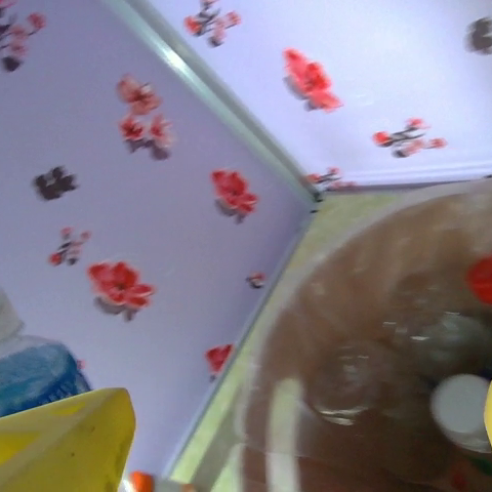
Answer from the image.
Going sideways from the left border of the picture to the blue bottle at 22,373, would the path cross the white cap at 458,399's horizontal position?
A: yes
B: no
B

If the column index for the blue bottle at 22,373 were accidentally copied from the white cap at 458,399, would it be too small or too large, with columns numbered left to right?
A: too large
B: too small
A

